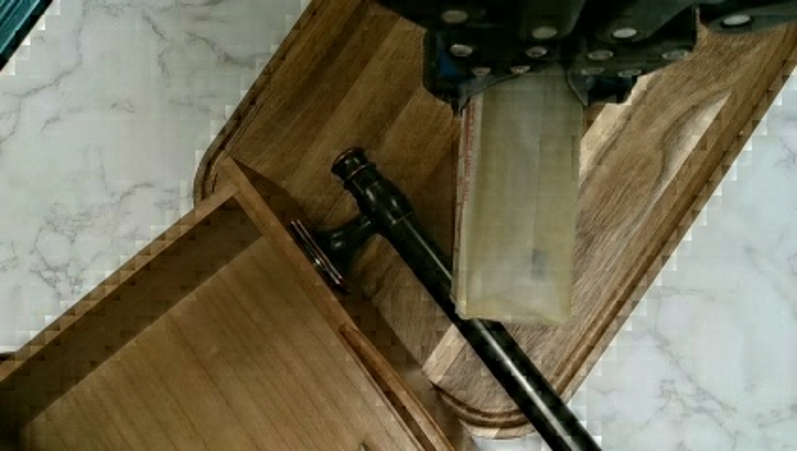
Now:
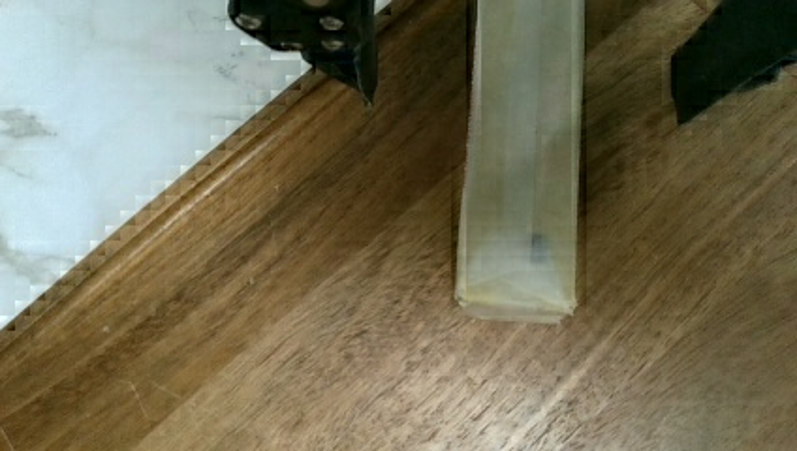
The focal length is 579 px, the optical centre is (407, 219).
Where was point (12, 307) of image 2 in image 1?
[246, 82]
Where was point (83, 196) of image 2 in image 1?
[263, 23]
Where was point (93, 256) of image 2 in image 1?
[286, 40]
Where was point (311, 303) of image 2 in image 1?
[396, 31]
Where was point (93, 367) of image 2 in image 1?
[305, 84]
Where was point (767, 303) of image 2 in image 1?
out of view
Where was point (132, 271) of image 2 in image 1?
[308, 41]
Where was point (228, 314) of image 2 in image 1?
[360, 46]
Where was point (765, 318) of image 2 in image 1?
out of view
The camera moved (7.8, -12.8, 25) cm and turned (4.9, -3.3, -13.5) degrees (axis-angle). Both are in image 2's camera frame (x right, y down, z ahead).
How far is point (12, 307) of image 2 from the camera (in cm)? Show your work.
In image 1: (246, 82)
Lens distortion: small
Without the rotation = (246, 82) rotated by (-4.9, 3.3, 13.5) degrees = (313, 106)
Disparity in x = 313 - 12 = 301 px
Pixels from centre = 313 - 407 = -94 px
Depth = (focal length * move right - pixels from centre * move ahead) / disparity = (579 * 7.8 - (-94) * 25) / 301 = (4516.2 - (-2350)) / 301 = 6866.2 / 301 = 22.8 cm
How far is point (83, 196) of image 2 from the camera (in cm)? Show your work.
In image 1: (263, 23)
Lens distortion: small
Without the rotation = (263, 23) rotated by (-4.9, 3.3, 13.5) degrees = (343, 55)
Disparity in x = 343 - 83 = 260 px
Pixels from centre = 343 - 407 = -64 px
Depth = (focal length * move right - pixels from centre * move ahead) / disparity = (579 * 7.8 - (-64) * 25) / 260 = (4516.2 - (-1600)) / 260 = 6116.2 / 260 = 23.5 cm
